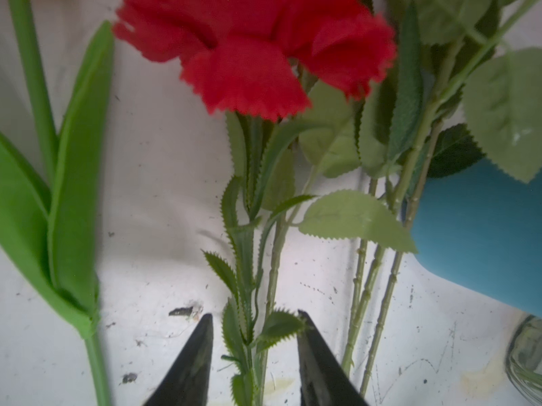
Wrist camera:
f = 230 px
Side offset from my fingertips to the blue vase?
A. 11.9 cm to the left
B. 11.9 cm to the right
B
How far must I push the gripper forward so the fingertips line up with the blue vase?
A. 1.0 cm
B. 1.7 cm
C. 3.0 cm
D. 5.2 cm
C
For alignment with the red carnation, how should the TCP move across and up or down in its own frame?
A. 0.5 cm to the left and 8.6 cm down
B. 0.5 cm to the left and 8.6 cm up
B
How far does the red carnation lie from the point of view of this shot?
A. 2.4 cm
B. 5.2 cm
B
